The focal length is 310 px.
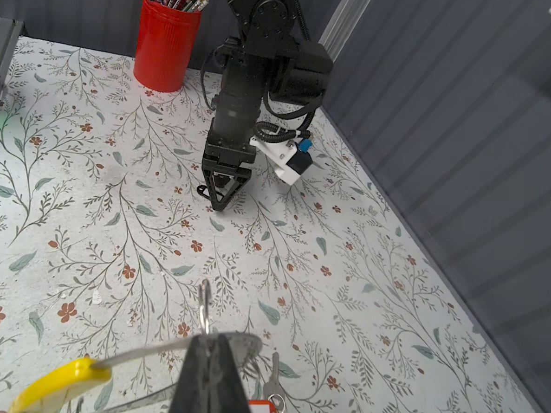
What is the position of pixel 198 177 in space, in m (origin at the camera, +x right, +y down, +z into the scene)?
(-0.128, -0.045, 0.494)

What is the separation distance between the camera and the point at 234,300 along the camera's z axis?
397 mm

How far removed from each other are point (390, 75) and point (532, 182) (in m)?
0.326

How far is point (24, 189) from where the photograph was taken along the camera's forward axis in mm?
336

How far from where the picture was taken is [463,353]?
1.749ft

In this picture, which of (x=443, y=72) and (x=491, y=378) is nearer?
(x=491, y=378)

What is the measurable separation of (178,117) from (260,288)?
1.101 ft

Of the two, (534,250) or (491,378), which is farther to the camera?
(534,250)

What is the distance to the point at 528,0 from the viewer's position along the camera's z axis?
0.549 m

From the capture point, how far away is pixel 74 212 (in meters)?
0.353

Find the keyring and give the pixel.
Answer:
[58,390]

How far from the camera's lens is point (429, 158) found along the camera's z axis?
0.683 meters

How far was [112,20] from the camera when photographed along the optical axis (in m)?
0.588

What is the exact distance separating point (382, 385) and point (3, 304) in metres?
0.433

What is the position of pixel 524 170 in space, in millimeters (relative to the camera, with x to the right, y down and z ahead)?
(370, -57, 568)

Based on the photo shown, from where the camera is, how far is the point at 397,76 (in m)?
0.730

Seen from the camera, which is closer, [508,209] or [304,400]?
[304,400]

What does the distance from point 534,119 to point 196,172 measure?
0.521 metres
